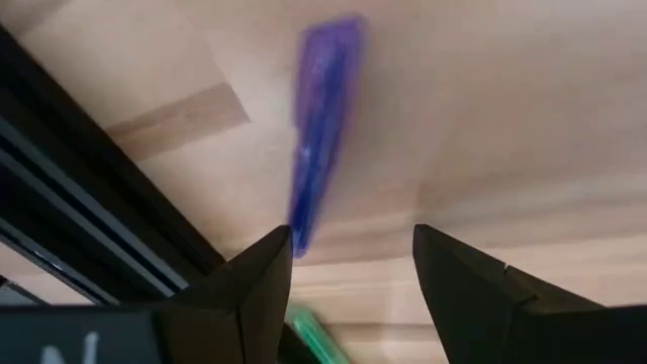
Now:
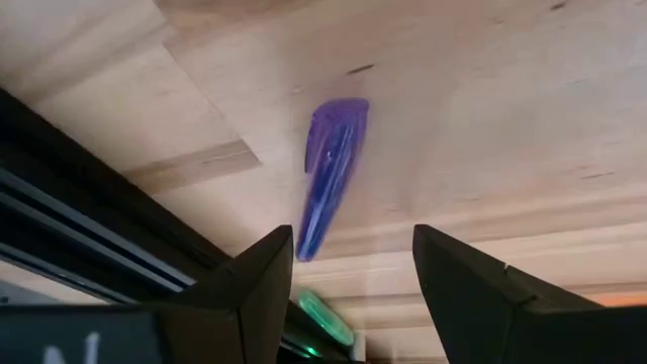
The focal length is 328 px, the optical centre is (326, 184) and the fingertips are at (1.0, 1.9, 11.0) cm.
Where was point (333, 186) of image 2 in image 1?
[324, 147]
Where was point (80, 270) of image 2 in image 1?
[71, 260]
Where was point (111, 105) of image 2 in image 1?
[94, 36]
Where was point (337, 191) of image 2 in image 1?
[328, 155]
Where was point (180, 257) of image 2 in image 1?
[167, 247]
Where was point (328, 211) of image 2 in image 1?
[319, 184]
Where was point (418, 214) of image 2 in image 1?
[420, 204]
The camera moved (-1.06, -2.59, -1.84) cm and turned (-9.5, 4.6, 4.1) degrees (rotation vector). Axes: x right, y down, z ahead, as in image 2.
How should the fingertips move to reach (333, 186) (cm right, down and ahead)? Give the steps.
In image 1: (324, 147)
Lens distortion: small
With the camera's turn undone = (324, 147) rotated by (9.5, -4.6, -4.1) degrees = (292, 91)
Parallax in y = 91 - 186 = -95 px
Pixels from centre = 91 - 184 = -93 px
Depth = (focal length * move down - pixels from centre * move ahead) / parallax = (328 * (-2.59) - (-93) * (-1.84)) / (-95) = (-849.52 - 171.12) / (-95) = -1020.64 / (-95) = 10.7 cm
Right of the camera = (x - centre x) * depth / focal length = (333 - 326) * 10.7 / 328 = 0.2 cm
Down from the camera = (y - centre y) * depth / focal length = (186 - 184) * 10.7 / 328 = 0.1 cm
From the fingertips = (right, down, depth) - fingertips = (0.2, 0.1, 10.7) - (1.0, 1.9, 11.0) = (-0.8, -1.8, -0.3) cm
If I closed now, would that point be between the fingertips? no
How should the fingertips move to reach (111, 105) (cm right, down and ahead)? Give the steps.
In image 1: (94, 36)
Lens distortion: small
With the camera's turn undone = (94, 36) rotated by (9.5, -4.6, -4.1) degrees = (12, -27)
Parallax in y = -27 - 105 = -132 px
Pixels from centre = -27 - 184 = -211 px
Depth = (focal length * move down - pixels from centre * move ahead) / parallax = (328 * (-2.59) - (-211) * (-1.84)) / (-132) = (-849.52 - 388.24) / (-132) = -1237.76 / (-132) = 9.4 cm
Right of the camera = (x - centre x) * depth / focal length = (111 - 326) * 9.4 / 328 = -6.2 cm
Down from the camera = (y - centre y) * depth / focal length = (105 - 184) * 9.4 / 328 = -2.3 cm
From the fingertips = (right, down, depth) - fingertips = (-6.2, -2.3, 9.4) - (1.0, 1.9, 11.0) = (-7.2, -4.2, -1.6) cm
If I closed now, would that point be between the fingertips? no
